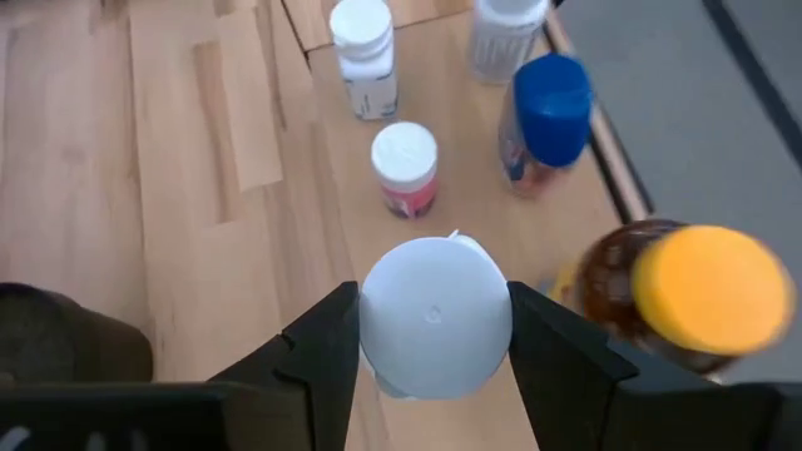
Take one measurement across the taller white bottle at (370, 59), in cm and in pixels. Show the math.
Actual size ~ 3.7 cm
Opposite edges: (338, 61), (393, 58)
Apparent size = sqrt((393 - 338)**2 + (61 - 58)**2) = 55 px
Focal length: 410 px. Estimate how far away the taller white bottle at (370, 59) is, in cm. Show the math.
Distance = focal length * actual size / apparent size = 410 * 3.7 / 55 = 27.6 cm
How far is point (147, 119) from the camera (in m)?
0.40
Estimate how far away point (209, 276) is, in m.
0.35
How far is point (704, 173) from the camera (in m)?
1.19
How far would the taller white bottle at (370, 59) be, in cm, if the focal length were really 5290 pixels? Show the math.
Distance = focal length * actual size / apparent size = 5290 * 3.7 / 55 = 355.9 cm
